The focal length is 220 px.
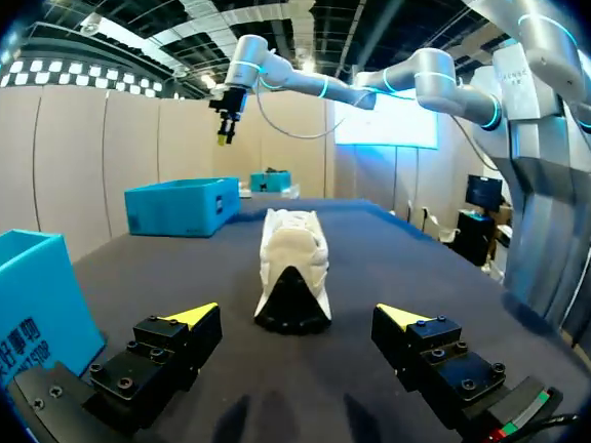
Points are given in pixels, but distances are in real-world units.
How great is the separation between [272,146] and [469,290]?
2574 mm

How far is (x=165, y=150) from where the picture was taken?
2224 millimetres

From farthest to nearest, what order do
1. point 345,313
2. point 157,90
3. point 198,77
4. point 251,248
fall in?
1. point 198,77
2. point 157,90
3. point 251,248
4. point 345,313

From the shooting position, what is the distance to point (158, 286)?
11.86 inches

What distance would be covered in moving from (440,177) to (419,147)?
2.333 ft

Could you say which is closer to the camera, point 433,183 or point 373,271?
point 373,271

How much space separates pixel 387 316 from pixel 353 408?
0.115 meters

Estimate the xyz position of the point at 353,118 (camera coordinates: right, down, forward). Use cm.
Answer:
(58.2, -104.7, 197.1)

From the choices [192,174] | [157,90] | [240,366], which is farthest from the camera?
[157,90]

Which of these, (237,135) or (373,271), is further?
(237,135)

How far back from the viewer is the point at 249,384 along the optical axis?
155 mm

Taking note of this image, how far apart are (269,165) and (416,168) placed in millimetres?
1737

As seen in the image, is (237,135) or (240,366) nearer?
(240,366)

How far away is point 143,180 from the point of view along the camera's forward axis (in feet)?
6.641

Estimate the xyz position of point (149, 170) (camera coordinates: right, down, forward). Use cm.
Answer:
(-172.9, -60.8, 209.8)

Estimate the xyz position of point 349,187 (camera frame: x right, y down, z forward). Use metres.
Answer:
(0.605, -0.388, 2.376)

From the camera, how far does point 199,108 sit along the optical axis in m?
2.397

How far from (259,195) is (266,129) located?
1089 mm

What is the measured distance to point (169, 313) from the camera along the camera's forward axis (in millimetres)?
242

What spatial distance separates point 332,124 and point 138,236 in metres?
2.308

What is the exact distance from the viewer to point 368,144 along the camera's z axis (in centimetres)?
196.5

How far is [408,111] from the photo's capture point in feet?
5.320

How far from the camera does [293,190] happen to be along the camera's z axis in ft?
6.826
